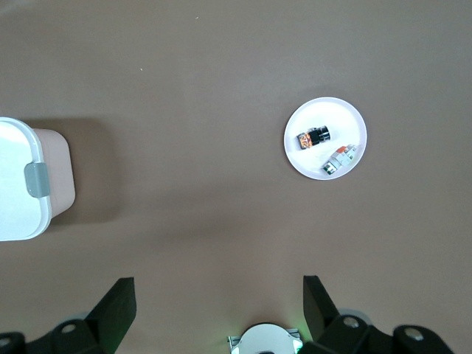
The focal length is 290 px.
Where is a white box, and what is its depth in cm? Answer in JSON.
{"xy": [18, 198], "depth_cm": 53.6}
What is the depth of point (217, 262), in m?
0.715
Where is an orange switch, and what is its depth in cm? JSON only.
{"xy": [342, 158], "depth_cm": 62.8}
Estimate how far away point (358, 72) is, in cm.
62.6
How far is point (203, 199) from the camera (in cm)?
68.7
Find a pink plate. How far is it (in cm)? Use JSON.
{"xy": [325, 114], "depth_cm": 64.0}
